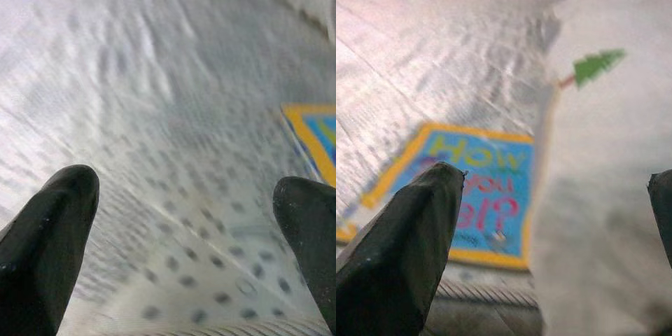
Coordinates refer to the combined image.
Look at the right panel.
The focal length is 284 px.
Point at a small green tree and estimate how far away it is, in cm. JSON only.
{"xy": [598, 65], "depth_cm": 23.2}
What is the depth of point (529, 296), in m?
0.206
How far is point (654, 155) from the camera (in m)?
0.171
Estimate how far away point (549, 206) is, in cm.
19.3
